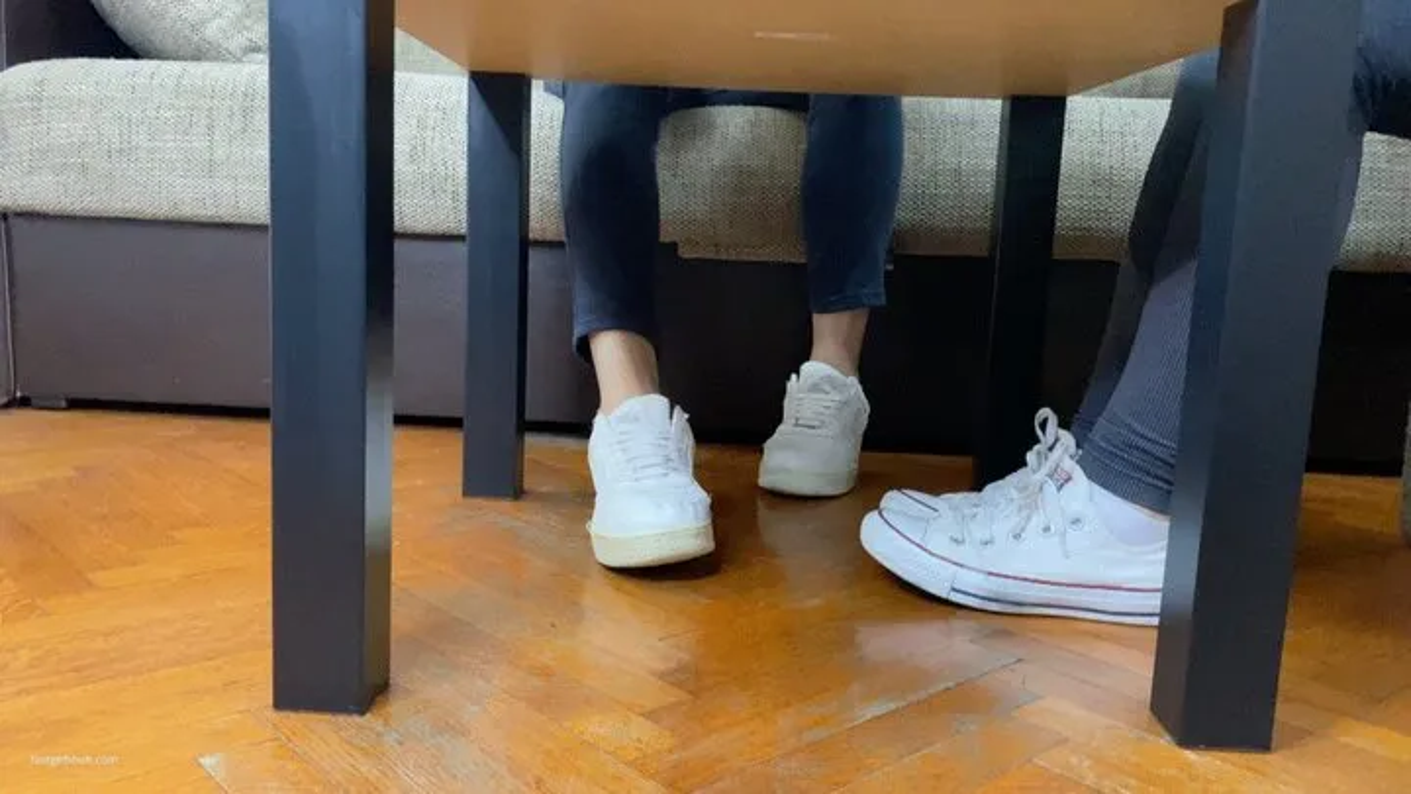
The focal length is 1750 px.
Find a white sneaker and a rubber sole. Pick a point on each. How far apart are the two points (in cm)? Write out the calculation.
White sneaker: pixel (1020, 544), depth ≈ 129.7 cm
Rubber sole: pixel (1000, 587), depth ≈ 128.5 cm
Offset in the image plane ≈ 3.5 cm
Depth offset = 129.7 − 128.5 = 1.2 cm
Distance = √(offset in the image plane² + depth offset²) = √(3.5² + 1.2²) = 3.7 cm
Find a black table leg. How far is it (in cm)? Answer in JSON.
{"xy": [496, 285], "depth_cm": 153.2}
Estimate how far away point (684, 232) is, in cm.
180.1
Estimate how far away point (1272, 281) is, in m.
1.040
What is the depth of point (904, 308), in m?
1.832
